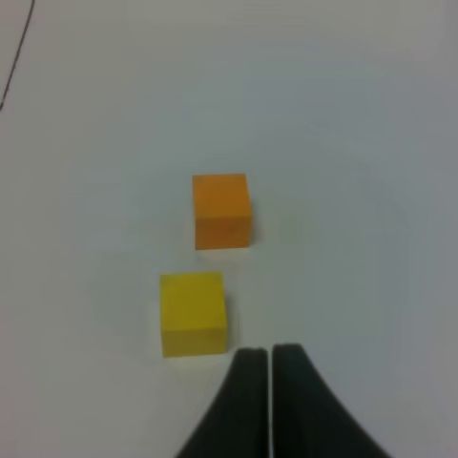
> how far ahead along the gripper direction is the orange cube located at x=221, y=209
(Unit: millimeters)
285 millimeters.
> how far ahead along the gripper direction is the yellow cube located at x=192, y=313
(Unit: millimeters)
211 millimeters.
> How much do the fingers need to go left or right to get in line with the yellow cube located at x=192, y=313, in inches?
Left 1 inch.
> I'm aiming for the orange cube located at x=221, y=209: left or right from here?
Left.
